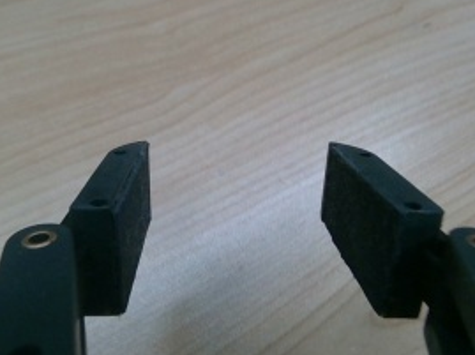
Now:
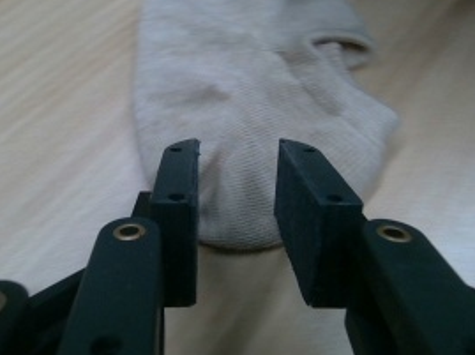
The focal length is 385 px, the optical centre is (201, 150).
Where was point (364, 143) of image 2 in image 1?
out of view
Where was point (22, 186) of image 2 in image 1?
[416, 174]
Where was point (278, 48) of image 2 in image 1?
out of view
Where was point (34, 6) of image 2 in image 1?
[398, 50]
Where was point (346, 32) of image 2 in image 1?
out of view
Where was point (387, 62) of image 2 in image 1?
out of view
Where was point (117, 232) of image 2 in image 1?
on the gripper
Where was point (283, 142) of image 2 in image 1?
on the gripper
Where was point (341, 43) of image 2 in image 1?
out of view
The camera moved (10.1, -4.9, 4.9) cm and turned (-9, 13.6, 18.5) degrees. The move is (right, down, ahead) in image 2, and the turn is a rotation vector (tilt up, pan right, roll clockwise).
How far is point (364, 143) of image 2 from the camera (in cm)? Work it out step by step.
Match in image 1: out of view, so can't triangulate
Depth by eye: about 10.4 cm
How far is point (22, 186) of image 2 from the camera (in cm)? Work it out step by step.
Match in image 1: (416, 174)
Lens distortion: small
With the camera's turn undone = (416, 174) rotated by (9, -13.6, -18.5) degrees = (299, 65)
Disparity in x = 299 - 22 = 277 px
Pixels from centre = 299 - 201 = 98 px
Depth = (focal length * move right - pixels from centre * move ahead) / disparity = (385 * 10.1 - 98 * 4.9) / 277 = (3888.5 - 480.2) / 277 = 3408.3 / 277 = 12.3 cm
